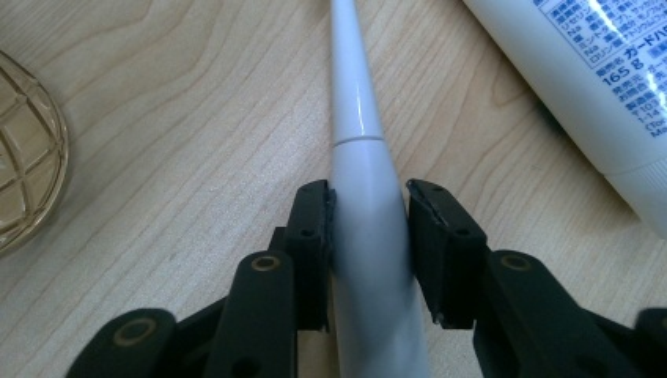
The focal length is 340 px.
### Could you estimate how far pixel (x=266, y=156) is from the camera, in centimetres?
I'd estimate 11.4 centimetres.

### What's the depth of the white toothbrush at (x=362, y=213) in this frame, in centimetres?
It's 8.8 centimetres away.

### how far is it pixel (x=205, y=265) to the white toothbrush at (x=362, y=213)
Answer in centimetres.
My estimate is 5.5 centimetres.

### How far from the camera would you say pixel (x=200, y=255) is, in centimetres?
About 10.8 centimetres from the camera.

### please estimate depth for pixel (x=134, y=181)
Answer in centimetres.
I'd say 10.9 centimetres.

